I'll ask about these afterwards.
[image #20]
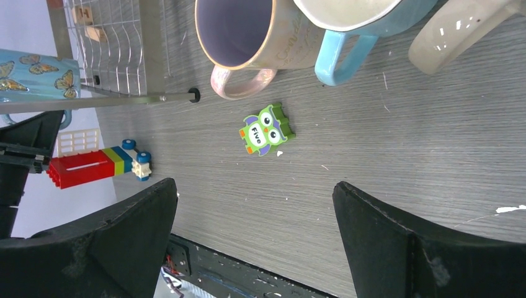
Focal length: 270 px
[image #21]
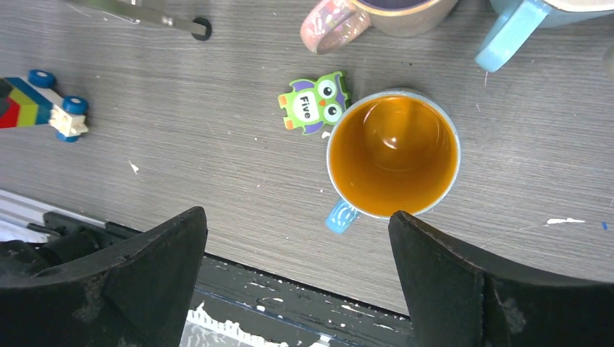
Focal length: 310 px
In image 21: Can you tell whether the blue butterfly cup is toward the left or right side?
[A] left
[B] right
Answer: B
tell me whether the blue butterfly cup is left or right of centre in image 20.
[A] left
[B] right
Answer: A
